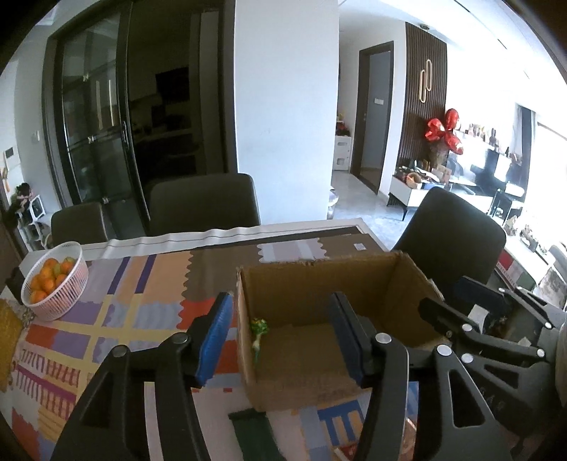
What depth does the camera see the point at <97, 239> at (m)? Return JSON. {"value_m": 0.564}
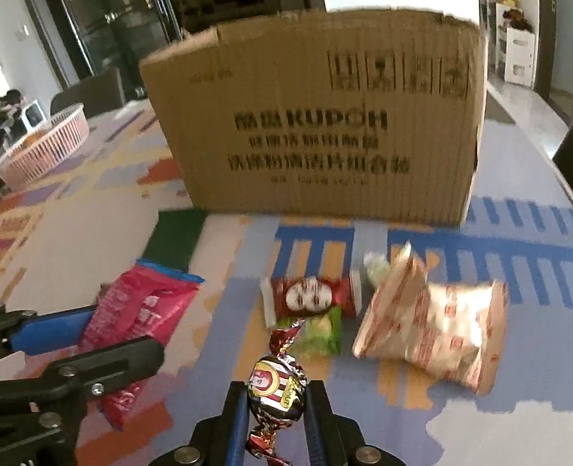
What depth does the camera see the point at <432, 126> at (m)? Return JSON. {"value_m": 0.190}
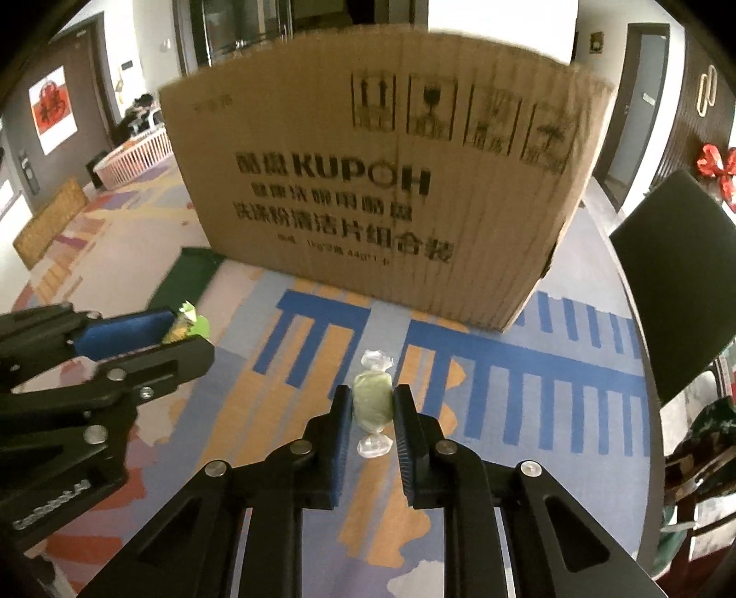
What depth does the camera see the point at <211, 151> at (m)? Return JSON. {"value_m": 0.120}
